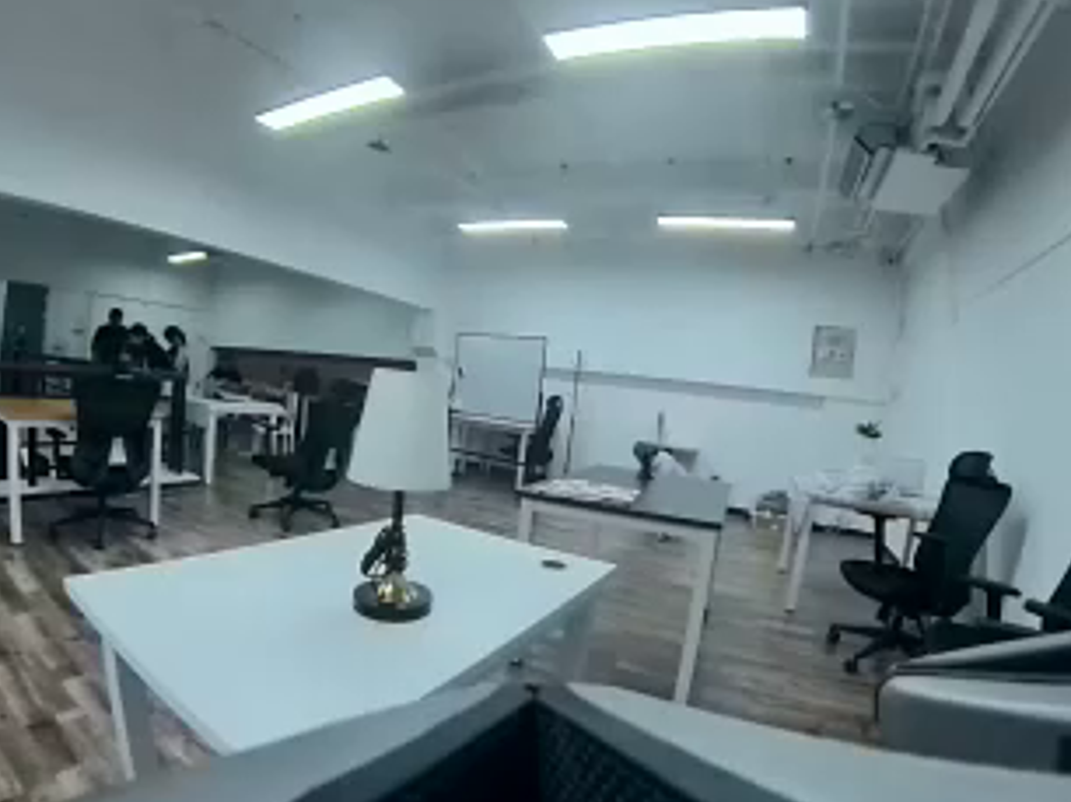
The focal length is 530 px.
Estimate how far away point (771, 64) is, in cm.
269.0
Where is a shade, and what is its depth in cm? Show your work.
Position in the image: (404, 418)
Edges: (395, 370), (399, 489)
Apparent span = √((399 - 395)² + (489 - 370)²) = 119 px
Actual span ≈ 17.4 cm
Distance = focal length · actual span / apparent span = 530 · 17.4 / 119 = 77.5 cm
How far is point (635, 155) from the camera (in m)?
4.238
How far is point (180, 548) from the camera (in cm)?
268.4
